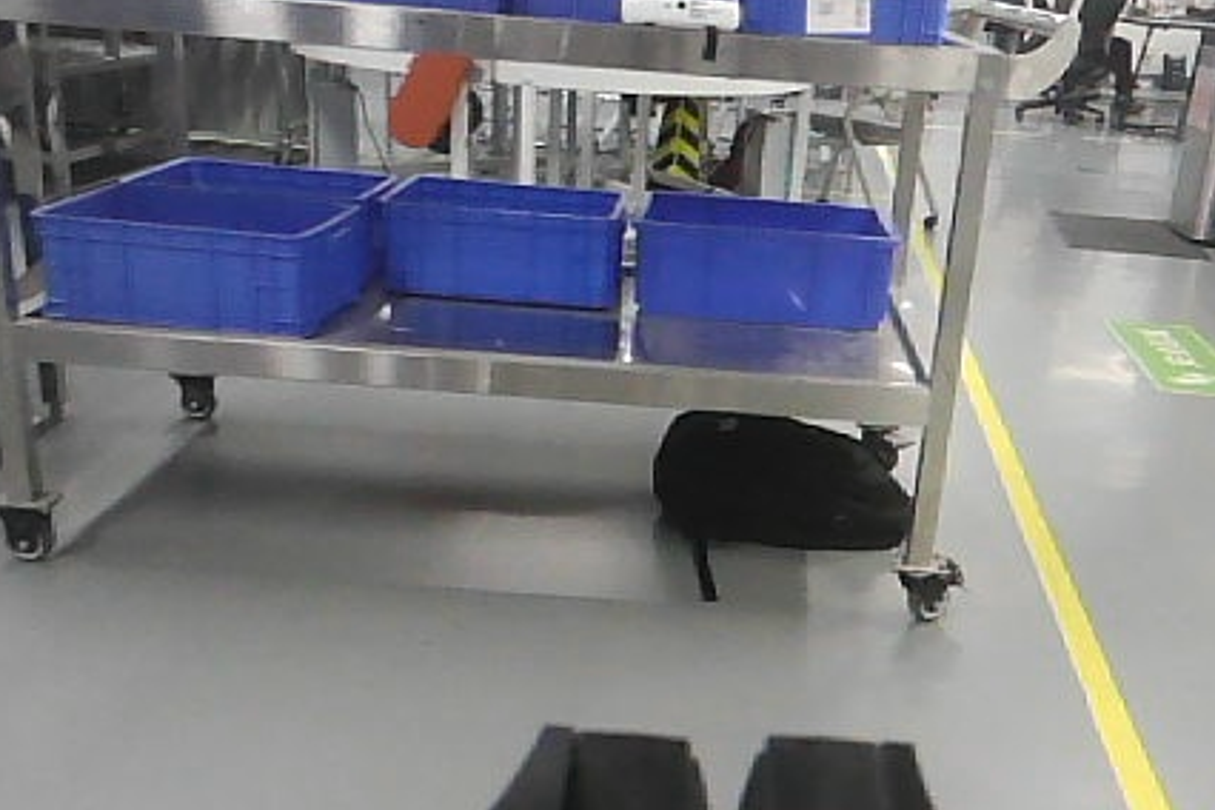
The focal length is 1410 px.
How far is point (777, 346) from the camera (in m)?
2.222
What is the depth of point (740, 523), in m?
2.378
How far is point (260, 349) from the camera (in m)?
2.030
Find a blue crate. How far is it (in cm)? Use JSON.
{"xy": [731, 258], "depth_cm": 229.6}
